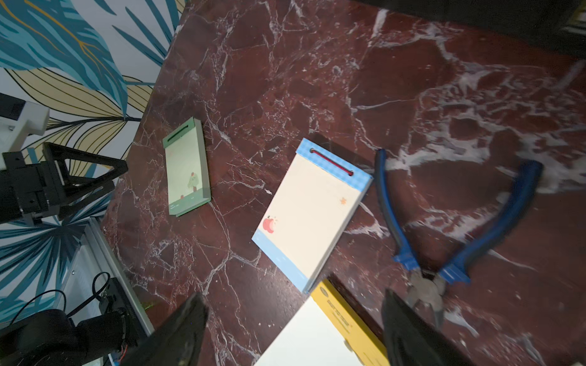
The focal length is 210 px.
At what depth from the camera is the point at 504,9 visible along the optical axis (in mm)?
170

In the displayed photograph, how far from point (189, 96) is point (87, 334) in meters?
0.42

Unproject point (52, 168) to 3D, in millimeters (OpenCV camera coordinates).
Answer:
(-264, -14, 230)

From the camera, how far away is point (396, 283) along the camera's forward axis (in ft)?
0.69

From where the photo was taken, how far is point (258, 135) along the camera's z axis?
322 millimetres

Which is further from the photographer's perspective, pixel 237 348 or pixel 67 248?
pixel 67 248

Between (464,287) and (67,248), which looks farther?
(67,248)

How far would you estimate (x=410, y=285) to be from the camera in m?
0.20

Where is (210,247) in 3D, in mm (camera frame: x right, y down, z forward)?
(-132, 95, 339)

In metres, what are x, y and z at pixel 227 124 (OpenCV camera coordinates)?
(-0.112, -0.093, 0.359)

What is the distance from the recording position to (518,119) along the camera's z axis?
0.18 m

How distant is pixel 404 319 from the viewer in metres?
0.08

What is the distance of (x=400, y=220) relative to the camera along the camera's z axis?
217 millimetres

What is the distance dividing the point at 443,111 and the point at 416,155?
0.152ft

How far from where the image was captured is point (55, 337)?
0.31 m

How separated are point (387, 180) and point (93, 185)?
0.35 metres

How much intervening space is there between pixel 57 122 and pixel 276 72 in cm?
48.9

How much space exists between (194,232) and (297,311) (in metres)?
0.21

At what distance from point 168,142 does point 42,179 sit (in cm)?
19.1

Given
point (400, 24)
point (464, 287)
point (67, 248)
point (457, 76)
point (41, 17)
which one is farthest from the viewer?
point (67, 248)

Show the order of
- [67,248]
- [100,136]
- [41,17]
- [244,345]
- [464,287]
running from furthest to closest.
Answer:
1. [67,248]
2. [100,136]
3. [41,17]
4. [244,345]
5. [464,287]

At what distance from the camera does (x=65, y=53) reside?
0.41 metres

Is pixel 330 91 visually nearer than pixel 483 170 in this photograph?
No
